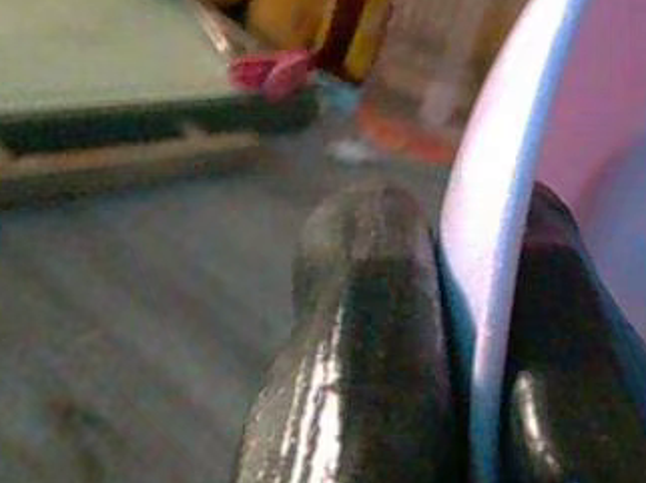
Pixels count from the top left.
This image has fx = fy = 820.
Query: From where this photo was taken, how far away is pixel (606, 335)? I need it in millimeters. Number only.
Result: 63
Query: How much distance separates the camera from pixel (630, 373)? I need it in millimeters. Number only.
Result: 61
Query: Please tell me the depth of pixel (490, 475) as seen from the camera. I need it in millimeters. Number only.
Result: 63
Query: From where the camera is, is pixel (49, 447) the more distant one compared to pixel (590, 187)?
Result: Yes
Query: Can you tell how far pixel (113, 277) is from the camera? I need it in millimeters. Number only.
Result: 323
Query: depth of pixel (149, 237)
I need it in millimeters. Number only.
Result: 353
